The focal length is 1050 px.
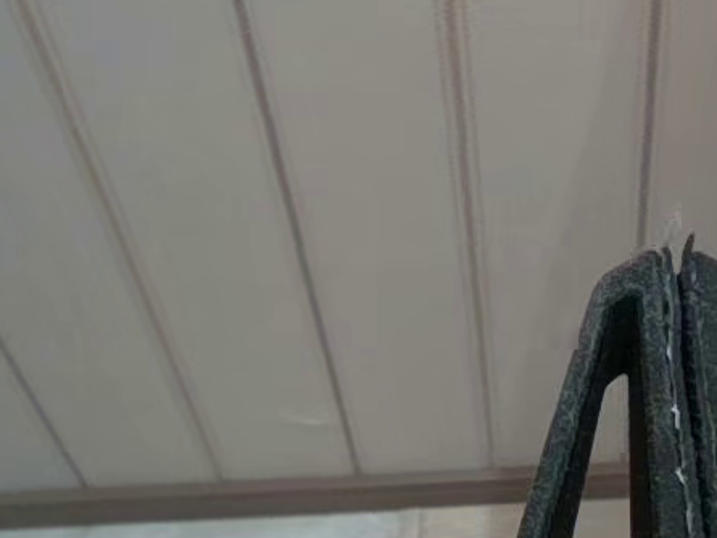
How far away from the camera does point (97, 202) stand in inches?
30.35

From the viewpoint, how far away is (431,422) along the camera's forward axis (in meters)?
0.90

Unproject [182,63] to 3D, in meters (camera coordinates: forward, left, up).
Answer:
(0.684, 0.101, 0.124)

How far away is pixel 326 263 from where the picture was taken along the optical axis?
78.6cm

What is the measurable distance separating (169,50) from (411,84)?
14.5cm

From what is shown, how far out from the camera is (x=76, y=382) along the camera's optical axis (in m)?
0.90

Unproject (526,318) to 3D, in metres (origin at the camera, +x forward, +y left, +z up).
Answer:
(0.804, -0.131, -0.038)

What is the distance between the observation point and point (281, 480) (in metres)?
0.98

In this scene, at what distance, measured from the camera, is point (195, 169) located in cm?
74.0

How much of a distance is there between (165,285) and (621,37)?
38.3 centimetres

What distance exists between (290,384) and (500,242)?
0.23 meters

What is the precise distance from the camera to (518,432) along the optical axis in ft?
2.97

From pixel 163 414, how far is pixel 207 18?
0.38 metres

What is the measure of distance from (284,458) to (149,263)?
24.3 centimetres

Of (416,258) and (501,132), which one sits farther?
(416,258)

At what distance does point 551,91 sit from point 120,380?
1.437ft

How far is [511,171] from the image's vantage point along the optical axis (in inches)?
27.97

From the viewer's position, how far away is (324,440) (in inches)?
36.71

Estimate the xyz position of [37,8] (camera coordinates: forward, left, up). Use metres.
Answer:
(0.671, 0.179, 0.150)

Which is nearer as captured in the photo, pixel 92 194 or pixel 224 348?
pixel 92 194
